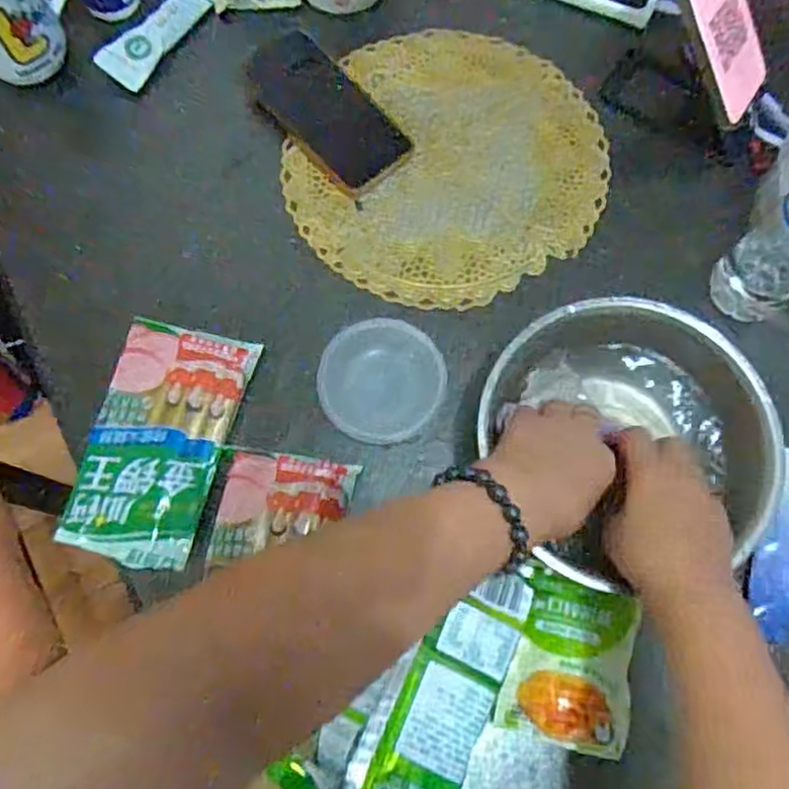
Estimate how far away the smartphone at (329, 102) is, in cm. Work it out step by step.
Opposite edges: (257, 47), (386, 173)
True span across the line of sight ≈ 16.6 cm
Span in pixels = sqrt((386 - 257)^2 + (173 - 47)^2) = 180 px
Focal length ≈ 690 px
Distance = focal length * true span / span in pixels = 690 * 16.6 / 180 = 63.6 cm
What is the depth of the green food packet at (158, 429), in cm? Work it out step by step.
Opposite edges: (204, 332), (119, 565)
True span across the line of sight ≈ 19.1 cm
Span in pixels = sqrt((204 - 119)^2 + (565 - 332)^2) = 248 px
Distance = focal length * true span / span in pixels = 690 * 19.1 / 248 = 53.1 cm
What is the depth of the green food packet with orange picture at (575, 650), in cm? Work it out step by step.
Opposite edges: (593, 590), (560, 746)
True span across the line of sight ≈ 11.6 cm
Span in pixels = sqrt((593 - 560)^2 + (746 - 590)^2) = 159 px
Distance = focal length * true span / span in pixels = 690 * 11.6 / 159 = 50.3 cm
